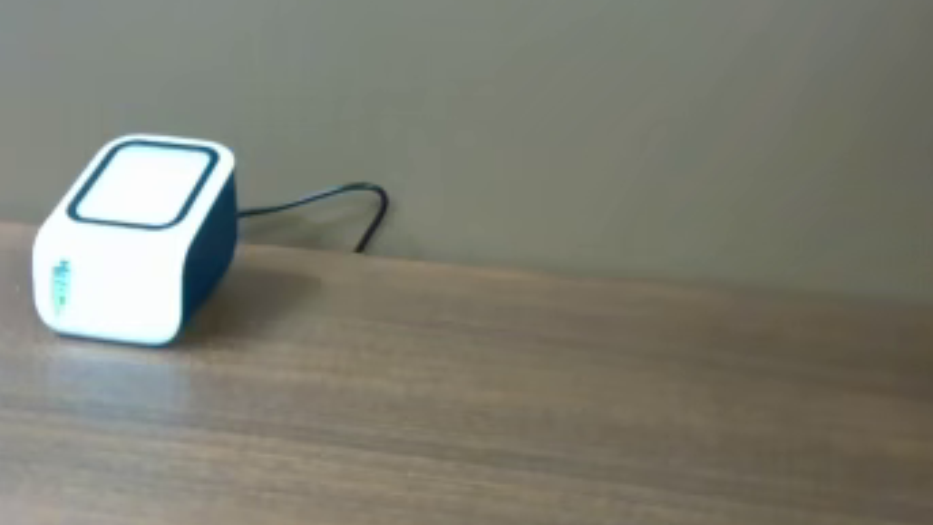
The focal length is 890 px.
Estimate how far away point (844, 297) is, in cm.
64.7
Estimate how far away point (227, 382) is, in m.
0.484
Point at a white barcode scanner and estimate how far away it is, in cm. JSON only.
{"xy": [134, 238], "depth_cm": 49.4}
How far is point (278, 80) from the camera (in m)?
0.612
